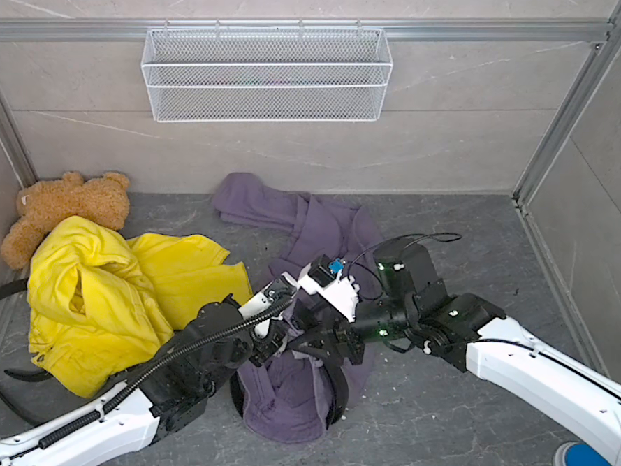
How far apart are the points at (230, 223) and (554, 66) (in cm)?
73.8
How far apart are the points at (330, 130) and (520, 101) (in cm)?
39.8
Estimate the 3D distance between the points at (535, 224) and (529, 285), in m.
0.24
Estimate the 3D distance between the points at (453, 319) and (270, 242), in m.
0.60
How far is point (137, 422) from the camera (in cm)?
53.9
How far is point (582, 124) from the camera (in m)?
1.07
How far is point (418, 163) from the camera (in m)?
1.21
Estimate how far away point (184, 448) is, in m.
0.86
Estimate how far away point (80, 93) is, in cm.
104.6
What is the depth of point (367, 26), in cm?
91.7
